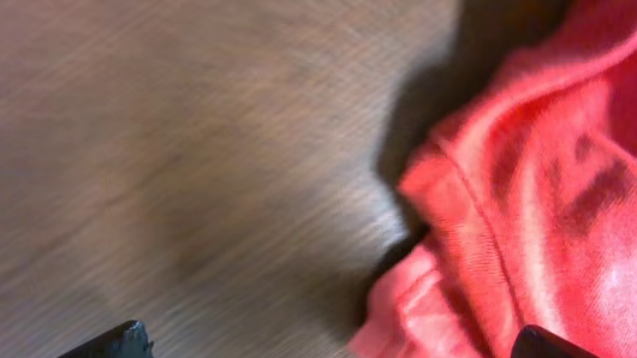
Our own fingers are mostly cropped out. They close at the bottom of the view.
> Compared with the jaws, is the shirt at pixel (551,214) on the left or the right?
A) left
B) right
B
> From the fingertips, how far forward (along the gripper axis) is the shirt at pixel (551,214)?
A) 4.1 cm
B) 7.0 cm
A
> In the wrist camera's image, what's the vertical gap between the shirt at pixel (551,214) and the gripper's pointing direction? Measure in cm.
1.5 cm up
